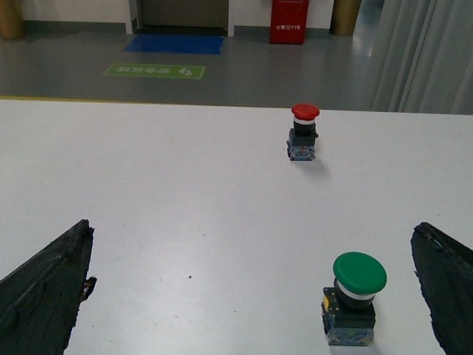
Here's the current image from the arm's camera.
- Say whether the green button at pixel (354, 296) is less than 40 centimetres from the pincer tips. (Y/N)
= Y
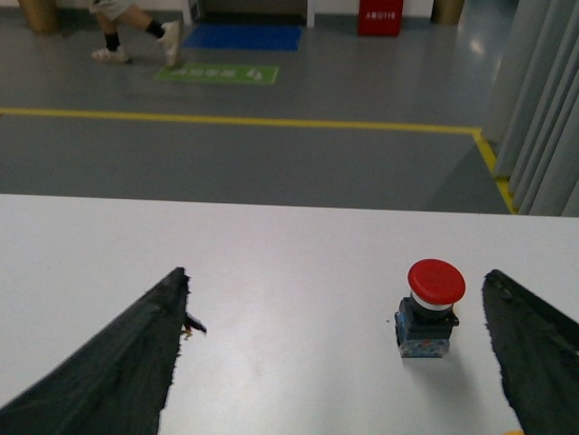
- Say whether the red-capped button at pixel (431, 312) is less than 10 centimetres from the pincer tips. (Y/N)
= N
